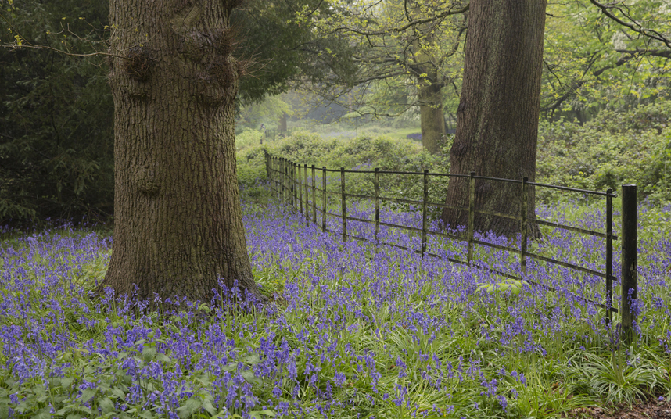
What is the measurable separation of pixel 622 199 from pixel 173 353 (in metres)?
3.62

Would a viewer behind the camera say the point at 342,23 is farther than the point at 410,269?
Yes

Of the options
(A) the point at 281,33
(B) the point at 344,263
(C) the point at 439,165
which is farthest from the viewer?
(C) the point at 439,165

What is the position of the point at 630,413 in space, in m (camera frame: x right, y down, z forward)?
(1.99, 1.38, 3.01)

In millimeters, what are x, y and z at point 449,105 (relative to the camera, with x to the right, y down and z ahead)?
(6888, -6272, 27016)

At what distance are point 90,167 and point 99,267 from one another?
4.24 metres

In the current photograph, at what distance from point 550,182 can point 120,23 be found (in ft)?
42.6

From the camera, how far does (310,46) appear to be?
46.2 ft

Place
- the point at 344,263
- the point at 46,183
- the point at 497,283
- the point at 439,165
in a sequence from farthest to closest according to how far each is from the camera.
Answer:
the point at 439,165 > the point at 46,183 > the point at 344,263 > the point at 497,283

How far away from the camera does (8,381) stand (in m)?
2.68

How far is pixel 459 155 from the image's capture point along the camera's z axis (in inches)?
301

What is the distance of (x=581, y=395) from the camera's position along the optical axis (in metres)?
3.16

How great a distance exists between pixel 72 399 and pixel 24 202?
8.12 m

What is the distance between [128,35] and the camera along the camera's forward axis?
3.99 metres

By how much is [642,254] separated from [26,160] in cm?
1126

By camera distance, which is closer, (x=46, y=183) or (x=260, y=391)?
(x=260, y=391)

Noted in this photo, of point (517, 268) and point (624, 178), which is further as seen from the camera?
point (624, 178)

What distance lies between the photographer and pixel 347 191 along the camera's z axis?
15016 mm

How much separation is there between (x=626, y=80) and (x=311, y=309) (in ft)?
64.1

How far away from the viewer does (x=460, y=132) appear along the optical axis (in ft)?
25.3

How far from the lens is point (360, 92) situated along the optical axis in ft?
66.2

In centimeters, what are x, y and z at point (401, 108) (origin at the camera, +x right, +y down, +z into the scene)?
(367, -563, 2481)

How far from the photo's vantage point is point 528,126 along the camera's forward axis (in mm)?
7199
